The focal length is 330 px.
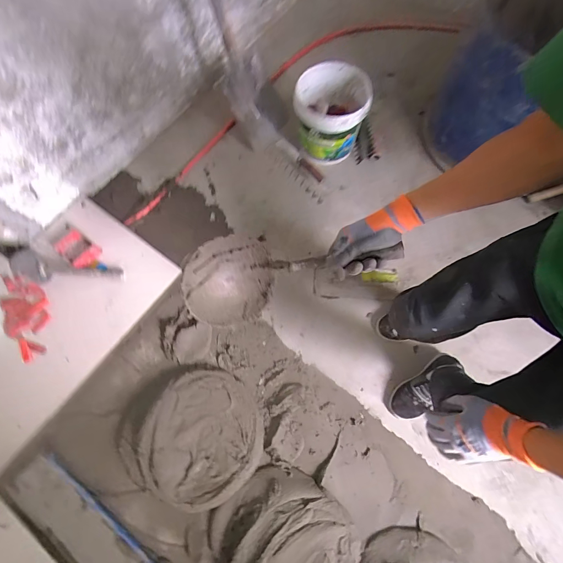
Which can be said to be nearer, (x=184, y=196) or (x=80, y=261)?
(x=80, y=261)

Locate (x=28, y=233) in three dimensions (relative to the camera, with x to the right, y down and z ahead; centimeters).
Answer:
(-83.8, -15.8, 109.7)

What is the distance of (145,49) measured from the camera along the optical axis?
103.1 centimetres

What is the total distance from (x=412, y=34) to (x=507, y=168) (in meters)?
1.244

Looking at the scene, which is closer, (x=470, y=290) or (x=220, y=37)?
(x=470, y=290)

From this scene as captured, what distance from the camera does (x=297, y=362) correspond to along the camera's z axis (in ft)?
3.361

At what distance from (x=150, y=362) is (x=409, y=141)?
1.175 m

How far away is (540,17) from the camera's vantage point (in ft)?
3.287

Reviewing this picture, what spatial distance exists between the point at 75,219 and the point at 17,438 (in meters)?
0.670

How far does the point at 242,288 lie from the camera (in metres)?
0.604

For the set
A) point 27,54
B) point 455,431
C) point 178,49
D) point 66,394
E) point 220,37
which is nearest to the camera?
point 455,431

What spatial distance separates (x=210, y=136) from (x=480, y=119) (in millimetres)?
1023

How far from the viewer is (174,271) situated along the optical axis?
1.088 metres

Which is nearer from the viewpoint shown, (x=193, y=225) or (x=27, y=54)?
(x=27, y=54)

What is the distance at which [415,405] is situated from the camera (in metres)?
0.942

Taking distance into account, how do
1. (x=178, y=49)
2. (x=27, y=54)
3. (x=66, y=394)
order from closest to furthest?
(x=27, y=54) < (x=66, y=394) < (x=178, y=49)

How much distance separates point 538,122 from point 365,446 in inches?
34.12

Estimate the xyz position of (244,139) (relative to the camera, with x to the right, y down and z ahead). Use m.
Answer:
(-0.140, -0.543, 1.263)

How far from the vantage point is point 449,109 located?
3.347 ft

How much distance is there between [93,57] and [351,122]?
77.0cm

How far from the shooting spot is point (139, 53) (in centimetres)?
102.4

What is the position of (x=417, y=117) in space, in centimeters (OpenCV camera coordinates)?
(51.3, -61.9, 125.2)

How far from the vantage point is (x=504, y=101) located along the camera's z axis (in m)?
0.871
